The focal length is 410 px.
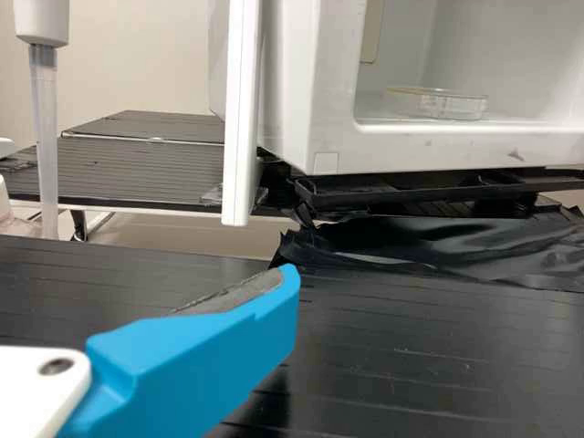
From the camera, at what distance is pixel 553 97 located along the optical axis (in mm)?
396

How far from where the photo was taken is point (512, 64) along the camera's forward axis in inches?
17.14

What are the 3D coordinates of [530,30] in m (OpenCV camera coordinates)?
(0.242, -0.190, 0.417)

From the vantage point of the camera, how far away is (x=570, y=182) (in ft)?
1.212

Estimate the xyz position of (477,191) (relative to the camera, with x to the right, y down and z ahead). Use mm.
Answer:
(151, -22, 336)

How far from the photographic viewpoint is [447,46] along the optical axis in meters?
0.513

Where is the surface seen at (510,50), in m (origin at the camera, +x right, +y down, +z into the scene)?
(0.231, -0.177, 0.437)

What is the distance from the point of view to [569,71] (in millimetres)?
383

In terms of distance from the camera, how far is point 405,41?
1.758ft

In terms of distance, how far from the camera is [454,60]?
0.504 metres

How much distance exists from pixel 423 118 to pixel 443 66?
0.719ft

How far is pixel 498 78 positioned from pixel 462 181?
18.0cm

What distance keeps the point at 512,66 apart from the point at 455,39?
93 mm

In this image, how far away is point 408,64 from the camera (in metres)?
0.547

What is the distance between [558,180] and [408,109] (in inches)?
5.83

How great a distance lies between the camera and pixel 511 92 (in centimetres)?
43.6

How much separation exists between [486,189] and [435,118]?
0.240 feet
